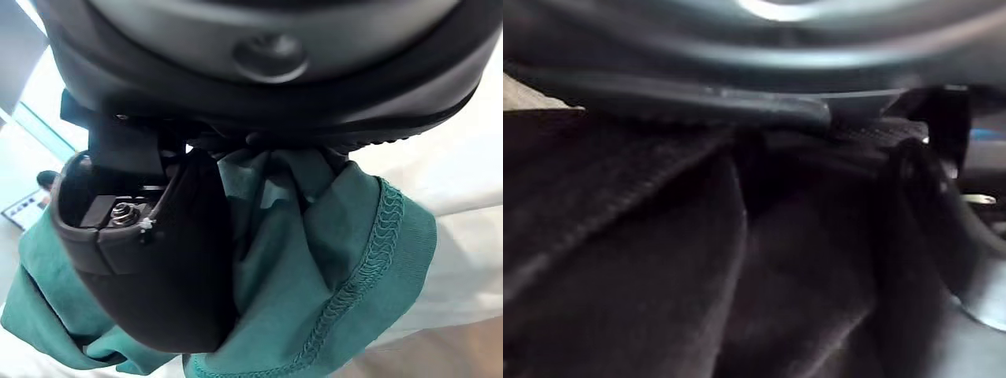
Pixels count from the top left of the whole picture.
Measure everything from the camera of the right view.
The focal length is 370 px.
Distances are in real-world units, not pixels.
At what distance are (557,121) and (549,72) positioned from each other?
0.035 feet

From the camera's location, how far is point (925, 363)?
0.186ft

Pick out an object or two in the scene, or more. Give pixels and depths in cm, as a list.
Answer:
- dark cloth [603, 310]: 5.2 cm

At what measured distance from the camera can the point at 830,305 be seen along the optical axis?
0.063 meters

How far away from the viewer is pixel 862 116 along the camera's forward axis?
0.066 metres

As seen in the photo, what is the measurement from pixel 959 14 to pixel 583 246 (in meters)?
0.061

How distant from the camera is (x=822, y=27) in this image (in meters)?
0.051

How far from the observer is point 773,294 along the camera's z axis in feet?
0.207

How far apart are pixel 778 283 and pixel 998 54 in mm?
49

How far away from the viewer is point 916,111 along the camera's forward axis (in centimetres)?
7.0

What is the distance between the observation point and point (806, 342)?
0.191ft

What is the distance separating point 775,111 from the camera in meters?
0.063

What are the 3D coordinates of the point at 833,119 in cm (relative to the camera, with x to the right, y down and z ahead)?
(1.4, -1.2, 6.7)

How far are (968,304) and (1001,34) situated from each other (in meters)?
0.038

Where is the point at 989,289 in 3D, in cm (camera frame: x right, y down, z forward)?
(3.3, 1.4, 4.9)
